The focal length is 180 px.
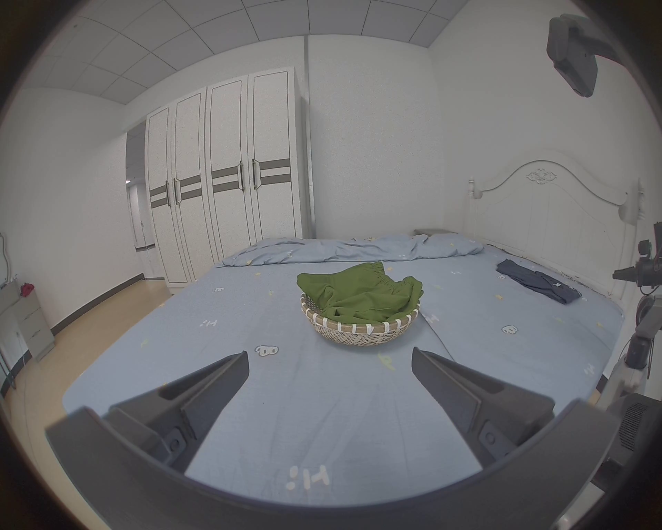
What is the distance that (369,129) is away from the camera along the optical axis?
158.3 cm

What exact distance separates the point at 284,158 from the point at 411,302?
4.463ft

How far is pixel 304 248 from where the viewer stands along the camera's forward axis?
38.77 inches

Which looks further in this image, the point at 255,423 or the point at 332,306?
the point at 332,306

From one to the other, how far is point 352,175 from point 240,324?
1.78 meters

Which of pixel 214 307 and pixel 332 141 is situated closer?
pixel 214 307

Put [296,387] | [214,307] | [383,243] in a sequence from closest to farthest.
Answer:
[296,387]
[214,307]
[383,243]

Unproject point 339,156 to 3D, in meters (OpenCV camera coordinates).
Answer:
(0.090, -1.125, 1.679)

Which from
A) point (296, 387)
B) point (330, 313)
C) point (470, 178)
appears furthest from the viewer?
point (470, 178)

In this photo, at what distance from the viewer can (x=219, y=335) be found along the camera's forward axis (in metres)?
0.39

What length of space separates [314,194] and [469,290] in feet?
5.43

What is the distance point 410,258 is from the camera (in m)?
0.90

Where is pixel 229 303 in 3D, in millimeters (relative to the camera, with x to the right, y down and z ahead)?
(-341, 129, 547)

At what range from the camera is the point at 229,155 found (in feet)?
3.90

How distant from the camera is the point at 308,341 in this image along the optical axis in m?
0.38

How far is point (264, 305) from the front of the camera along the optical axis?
535mm

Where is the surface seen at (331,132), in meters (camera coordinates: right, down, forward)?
(0.004, -1.373, 1.590)

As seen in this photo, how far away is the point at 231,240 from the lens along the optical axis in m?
1.43

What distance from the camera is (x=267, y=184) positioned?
4.217 feet

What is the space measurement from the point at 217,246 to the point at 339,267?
4.052ft

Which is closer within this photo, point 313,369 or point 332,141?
point 313,369

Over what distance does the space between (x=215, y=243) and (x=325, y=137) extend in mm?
1494

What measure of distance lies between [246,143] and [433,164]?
1925 millimetres
